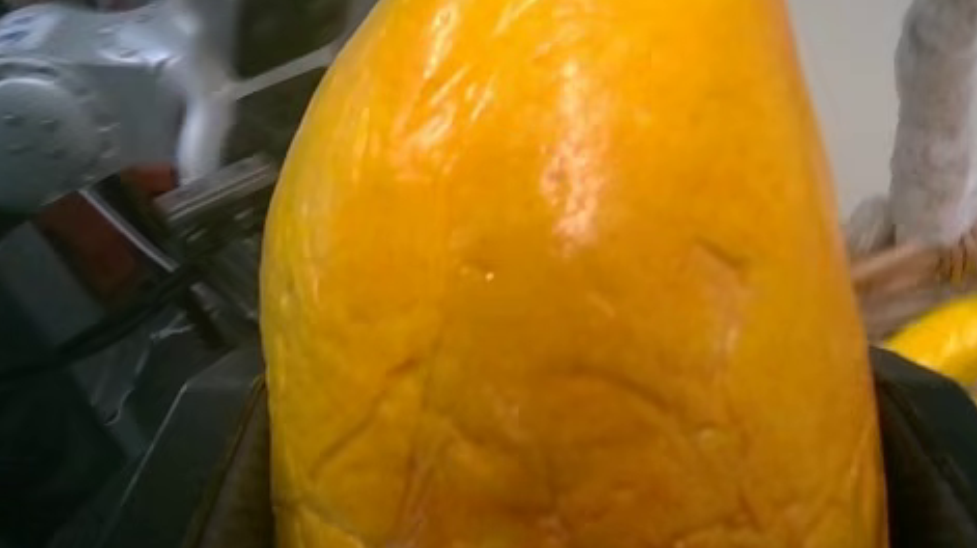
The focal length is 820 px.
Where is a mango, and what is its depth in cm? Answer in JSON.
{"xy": [581, 333], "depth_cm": 5.7}
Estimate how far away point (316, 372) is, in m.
0.063
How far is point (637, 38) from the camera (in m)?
0.060
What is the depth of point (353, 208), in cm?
6.2
